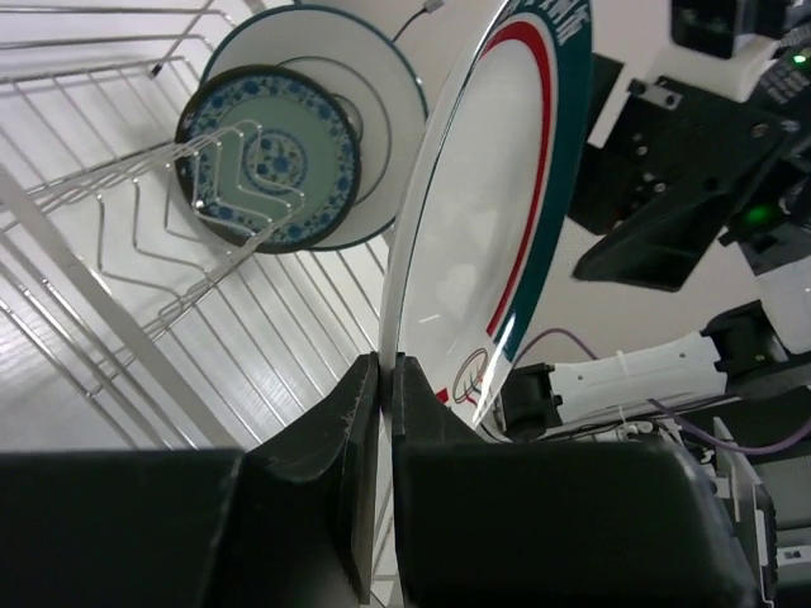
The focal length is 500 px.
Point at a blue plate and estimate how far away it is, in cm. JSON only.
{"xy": [285, 146], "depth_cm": 41.3}
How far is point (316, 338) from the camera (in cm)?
51.7
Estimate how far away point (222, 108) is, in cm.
39.6
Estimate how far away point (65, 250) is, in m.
0.202
